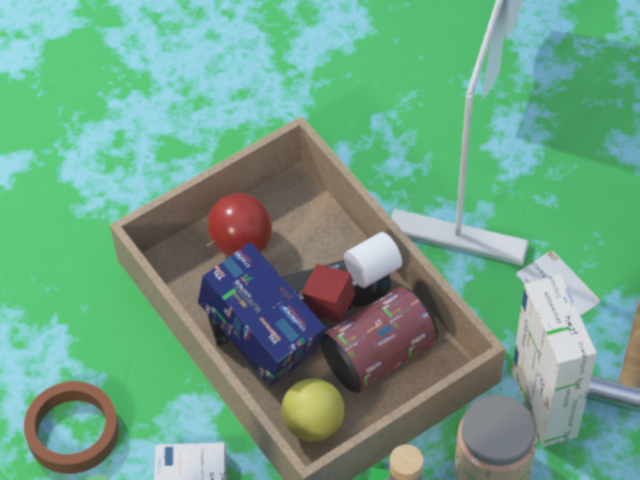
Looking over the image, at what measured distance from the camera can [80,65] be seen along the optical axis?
2.131 meters

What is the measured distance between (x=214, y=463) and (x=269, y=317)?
0.163m

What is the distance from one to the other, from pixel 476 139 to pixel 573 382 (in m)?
0.430

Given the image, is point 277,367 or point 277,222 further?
point 277,222

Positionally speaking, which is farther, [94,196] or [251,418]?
[94,196]

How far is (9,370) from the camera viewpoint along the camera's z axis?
74.68 inches

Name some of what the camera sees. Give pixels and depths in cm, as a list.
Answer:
- block (328, 292): 183.1 cm

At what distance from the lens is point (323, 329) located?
1.810m

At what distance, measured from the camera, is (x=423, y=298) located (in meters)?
1.923

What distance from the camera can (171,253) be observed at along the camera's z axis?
1973 millimetres

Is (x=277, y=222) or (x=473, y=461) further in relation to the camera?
(x=277, y=222)

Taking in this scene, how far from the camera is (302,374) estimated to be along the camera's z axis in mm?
1883

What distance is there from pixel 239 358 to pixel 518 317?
1.034 ft

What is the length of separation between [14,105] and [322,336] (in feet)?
1.750

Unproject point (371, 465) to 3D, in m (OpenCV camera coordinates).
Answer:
(0.055, 0.239, 1.822)

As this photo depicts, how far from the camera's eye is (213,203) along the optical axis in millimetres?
1990

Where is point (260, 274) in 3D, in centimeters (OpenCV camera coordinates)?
(-6.3, 3.7, 182.7)

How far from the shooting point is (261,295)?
1816 millimetres
